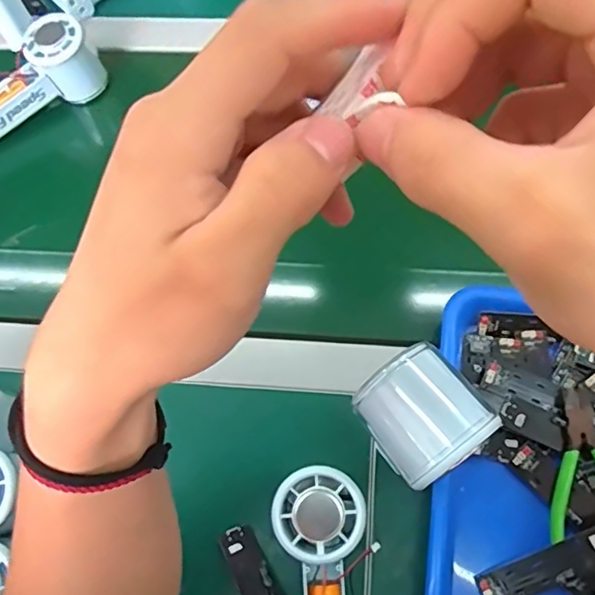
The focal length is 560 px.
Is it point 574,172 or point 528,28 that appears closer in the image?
point 574,172

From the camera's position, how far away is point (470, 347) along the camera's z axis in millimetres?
422

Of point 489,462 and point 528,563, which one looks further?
point 489,462

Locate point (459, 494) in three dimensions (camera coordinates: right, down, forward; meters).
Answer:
(0.114, 0.138, 0.379)

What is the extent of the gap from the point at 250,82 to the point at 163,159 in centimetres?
3.0

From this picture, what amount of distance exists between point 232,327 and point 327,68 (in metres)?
0.084

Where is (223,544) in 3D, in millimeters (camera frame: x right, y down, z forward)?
(-51, 172, 378)

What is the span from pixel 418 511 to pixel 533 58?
0.314 meters

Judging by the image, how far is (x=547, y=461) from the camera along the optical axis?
0.380 metres

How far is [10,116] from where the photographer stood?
54.5 cm

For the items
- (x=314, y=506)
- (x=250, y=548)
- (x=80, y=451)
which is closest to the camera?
(x=80, y=451)

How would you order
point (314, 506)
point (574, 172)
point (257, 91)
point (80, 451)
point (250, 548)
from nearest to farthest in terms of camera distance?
point (574, 172) → point (257, 91) → point (80, 451) → point (314, 506) → point (250, 548)

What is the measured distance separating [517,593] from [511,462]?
3.30 inches

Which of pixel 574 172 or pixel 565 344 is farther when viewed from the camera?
pixel 565 344

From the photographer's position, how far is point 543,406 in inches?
15.50

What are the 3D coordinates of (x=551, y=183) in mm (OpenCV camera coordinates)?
(55, -25, 122)

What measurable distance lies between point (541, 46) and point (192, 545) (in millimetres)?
365

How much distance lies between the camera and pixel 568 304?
0.421ft

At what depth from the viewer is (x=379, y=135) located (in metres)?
0.153

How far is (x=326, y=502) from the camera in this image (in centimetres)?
33.6

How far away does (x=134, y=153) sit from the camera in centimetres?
15.1

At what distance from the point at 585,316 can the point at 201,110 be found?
108 mm

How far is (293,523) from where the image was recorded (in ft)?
1.095
